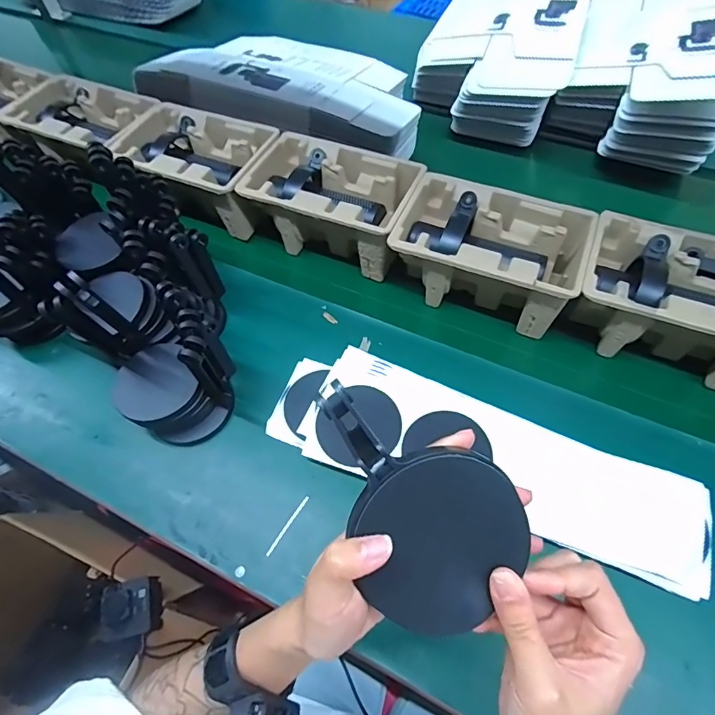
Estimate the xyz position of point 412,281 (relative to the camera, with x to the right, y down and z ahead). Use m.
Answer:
(0.080, -0.111, 0.650)

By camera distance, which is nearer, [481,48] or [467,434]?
[467,434]

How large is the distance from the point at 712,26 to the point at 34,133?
45.47 inches

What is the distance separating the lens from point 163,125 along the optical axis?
0.73 meters

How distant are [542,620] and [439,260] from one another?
373 mm

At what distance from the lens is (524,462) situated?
0.48 m

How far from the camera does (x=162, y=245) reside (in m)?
0.50

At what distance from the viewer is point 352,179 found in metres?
0.66

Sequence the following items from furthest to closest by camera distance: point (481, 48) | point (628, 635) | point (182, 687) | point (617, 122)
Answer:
1. point (481, 48)
2. point (617, 122)
3. point (182, 687)
4. point (628, 635)

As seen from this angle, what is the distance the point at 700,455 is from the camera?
1.511 feet

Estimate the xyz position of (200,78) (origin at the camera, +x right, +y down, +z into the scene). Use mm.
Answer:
(-268, -474, 759)

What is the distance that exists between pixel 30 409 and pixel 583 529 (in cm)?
65.2

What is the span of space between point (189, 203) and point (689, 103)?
77.4 centimetres

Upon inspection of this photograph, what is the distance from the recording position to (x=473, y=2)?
91.6 centimetres

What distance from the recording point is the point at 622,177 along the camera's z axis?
781 mm

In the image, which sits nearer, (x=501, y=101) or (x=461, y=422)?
(x=461, y=422)

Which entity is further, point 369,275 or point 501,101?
point 501,101

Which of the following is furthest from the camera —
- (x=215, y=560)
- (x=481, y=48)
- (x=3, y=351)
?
(x=481, y=48)

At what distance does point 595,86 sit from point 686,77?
4.83 inches

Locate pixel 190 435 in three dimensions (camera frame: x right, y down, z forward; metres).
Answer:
(-0.193, 0.090, 0.517)

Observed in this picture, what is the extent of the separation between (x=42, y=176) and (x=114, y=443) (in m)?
0.35

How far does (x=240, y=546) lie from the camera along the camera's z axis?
460mm

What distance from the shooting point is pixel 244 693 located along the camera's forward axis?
0.951 feet
